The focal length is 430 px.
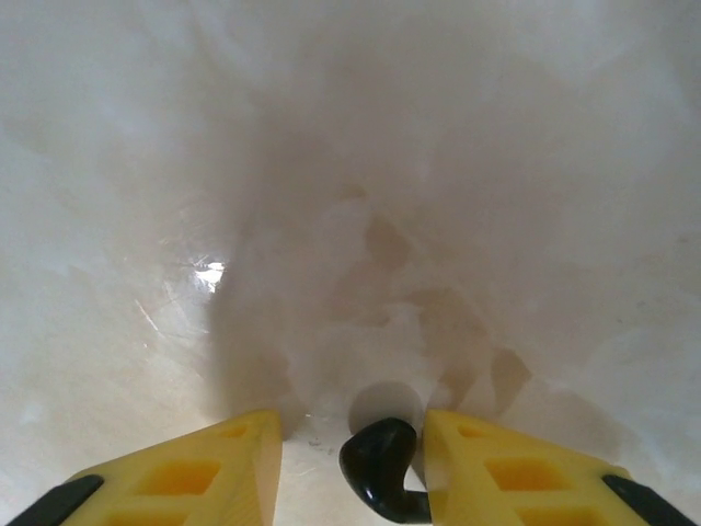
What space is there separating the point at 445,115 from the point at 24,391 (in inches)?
4.14

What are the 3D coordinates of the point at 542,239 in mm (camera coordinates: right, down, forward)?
(33, -5, 74)

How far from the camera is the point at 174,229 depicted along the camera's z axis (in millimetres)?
77

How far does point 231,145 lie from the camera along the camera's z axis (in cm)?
7.1

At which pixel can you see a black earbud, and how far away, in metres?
(378, 462), 0.087 metres

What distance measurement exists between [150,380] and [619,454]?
10.2 centimetres

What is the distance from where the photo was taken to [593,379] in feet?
0.28

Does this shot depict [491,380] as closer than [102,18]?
No

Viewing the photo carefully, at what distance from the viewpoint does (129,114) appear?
0.230 feet

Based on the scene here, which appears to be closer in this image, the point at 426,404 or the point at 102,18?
the point at 102,18

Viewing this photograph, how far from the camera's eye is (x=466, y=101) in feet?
0.22

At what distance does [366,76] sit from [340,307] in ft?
0.13

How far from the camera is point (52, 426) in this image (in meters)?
0.10

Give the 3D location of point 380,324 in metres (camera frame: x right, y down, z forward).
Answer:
(0.006, 0.011, 0.083)

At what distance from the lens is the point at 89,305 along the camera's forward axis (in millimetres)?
85

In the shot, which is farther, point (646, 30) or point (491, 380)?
point (491, 380)

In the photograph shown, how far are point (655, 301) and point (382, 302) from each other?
0.162 ft

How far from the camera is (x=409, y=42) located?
63 mm
